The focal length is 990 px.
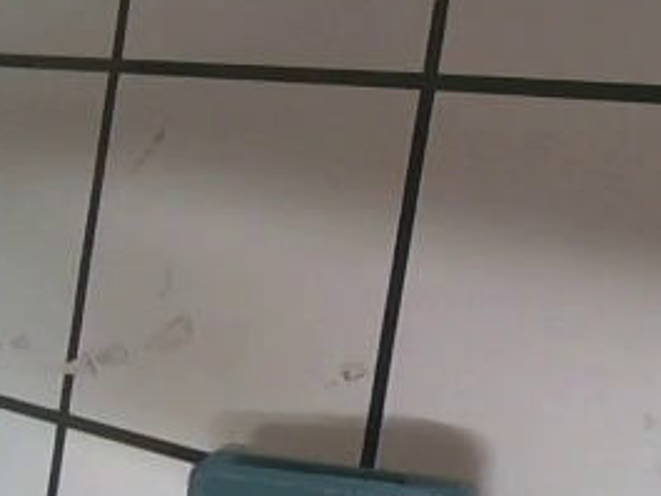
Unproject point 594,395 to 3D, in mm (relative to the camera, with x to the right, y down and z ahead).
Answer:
(56, 31, 202)

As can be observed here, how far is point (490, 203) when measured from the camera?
8.67 inches

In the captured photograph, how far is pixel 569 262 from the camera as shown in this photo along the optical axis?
0.21 metres

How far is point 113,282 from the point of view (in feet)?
0.92

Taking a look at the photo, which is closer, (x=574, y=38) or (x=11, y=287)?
(x=574, y=38)

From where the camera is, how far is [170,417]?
0.864 feet

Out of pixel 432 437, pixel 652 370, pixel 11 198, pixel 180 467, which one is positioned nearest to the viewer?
pixel 652 370

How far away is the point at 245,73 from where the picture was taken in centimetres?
26.2

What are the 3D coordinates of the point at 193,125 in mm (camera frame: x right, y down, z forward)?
(-35, -32, 270)

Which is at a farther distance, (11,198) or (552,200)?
(11,198)

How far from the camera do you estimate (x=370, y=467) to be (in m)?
0.23

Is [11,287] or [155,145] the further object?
[11,287]

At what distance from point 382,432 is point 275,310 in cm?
4.3

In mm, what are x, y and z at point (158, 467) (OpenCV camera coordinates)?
(-45, 58, 264)

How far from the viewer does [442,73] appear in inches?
9.09

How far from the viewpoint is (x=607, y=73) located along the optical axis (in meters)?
0.21

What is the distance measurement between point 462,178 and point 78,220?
0.392ft

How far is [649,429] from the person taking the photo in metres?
0.19

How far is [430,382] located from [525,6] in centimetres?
8.7

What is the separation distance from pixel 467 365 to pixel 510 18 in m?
0.08

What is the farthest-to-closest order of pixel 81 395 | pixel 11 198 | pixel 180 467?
pixel 11 198 → pixel 81 395 → pixel 180 467

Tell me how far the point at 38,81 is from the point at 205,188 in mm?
73
